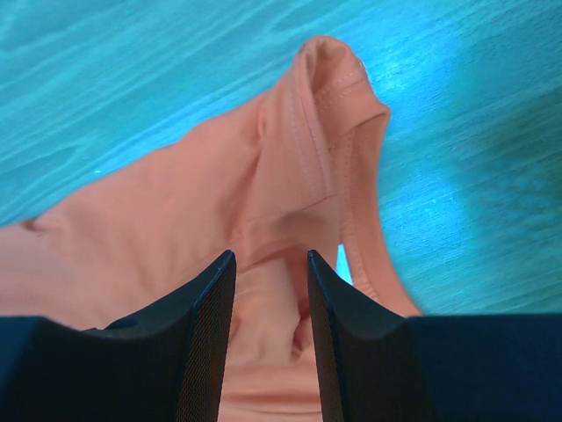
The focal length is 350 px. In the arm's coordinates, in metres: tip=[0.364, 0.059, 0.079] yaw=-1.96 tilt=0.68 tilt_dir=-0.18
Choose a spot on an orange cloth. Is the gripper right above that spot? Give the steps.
Orange cloth: at (270, 182)
Where the gripper would land: (282, 237)
Error right in the picture ≈ -0.006 m
Error up in the picture ≈ 0.029 m
Picture right, in the arm's axes = (cos(yaw), sin(yaw)) = (cos(-1.96), sin(-1.96)) = (-0.379, -0.925)
Picture up, in the arm's axes = (-sin(yaw), cos(yaw)) = (0.925, -0.379)
Move = error right · picture right + error up · picture up = -0.006 · (-0.379, -0.925) + 0.029 · (0.925, -0.379) = (0.029, -0.005) m
Goal = tip + move = (0.364, 0.059) + (0.029, -0.005) = (0.393, 0.054) m
Distance to move = √(0.029² + (-0.005)²) = 0.029 m
Lined up (within 0.02 m)? 0.029 ≥ 0.02, so no
